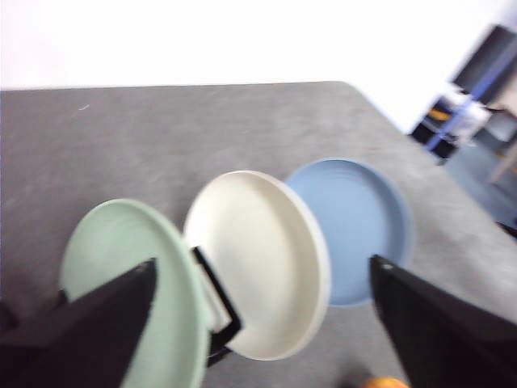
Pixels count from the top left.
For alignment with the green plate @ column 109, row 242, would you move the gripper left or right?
Pretty sure it's left.
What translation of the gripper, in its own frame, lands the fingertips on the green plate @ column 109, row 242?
The gripper should go 154 mm left, 101 mm down and 210 mm forward.
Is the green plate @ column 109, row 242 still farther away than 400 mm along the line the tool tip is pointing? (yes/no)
no
